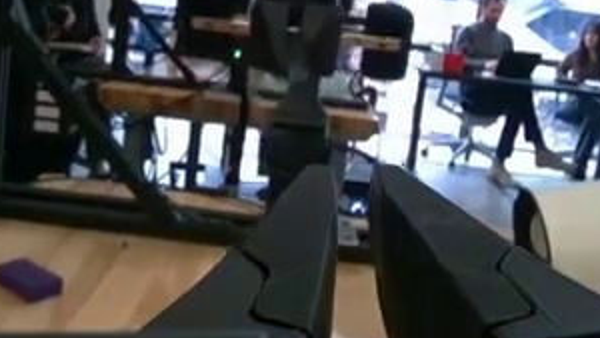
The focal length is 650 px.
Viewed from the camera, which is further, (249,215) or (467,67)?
(467,67)

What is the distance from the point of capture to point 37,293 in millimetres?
591

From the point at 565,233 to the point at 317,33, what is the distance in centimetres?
28.7

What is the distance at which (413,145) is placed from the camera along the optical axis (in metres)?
3.956

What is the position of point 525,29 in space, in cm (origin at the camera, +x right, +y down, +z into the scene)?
(151.6, -94.4, 428.9)

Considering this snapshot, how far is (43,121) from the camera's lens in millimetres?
1788

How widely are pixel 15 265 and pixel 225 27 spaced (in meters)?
0.307

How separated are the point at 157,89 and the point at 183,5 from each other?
50.50 inches

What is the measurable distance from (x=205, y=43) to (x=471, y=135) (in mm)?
3595

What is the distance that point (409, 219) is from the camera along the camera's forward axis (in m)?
0.085

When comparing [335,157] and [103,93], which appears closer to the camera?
[335,157]

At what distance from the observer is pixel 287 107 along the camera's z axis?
726mm

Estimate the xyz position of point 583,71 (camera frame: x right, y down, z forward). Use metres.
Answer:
(1.752, -0.608, 3.964)

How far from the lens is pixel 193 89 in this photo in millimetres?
1787

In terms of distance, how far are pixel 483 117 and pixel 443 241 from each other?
395.9 centimetres

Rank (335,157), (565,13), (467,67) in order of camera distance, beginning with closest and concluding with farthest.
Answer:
(335,157) < (467,67) < (565,13)

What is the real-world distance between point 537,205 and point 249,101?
1172 mm

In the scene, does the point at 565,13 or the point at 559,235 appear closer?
the point at 559,235

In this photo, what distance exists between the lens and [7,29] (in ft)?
2.335

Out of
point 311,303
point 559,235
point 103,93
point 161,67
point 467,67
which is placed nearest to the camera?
point 311,303

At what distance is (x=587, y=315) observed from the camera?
6.1cm

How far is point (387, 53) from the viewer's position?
530mm

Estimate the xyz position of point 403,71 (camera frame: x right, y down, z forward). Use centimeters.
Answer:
(8.5, -8.2, 53.3)
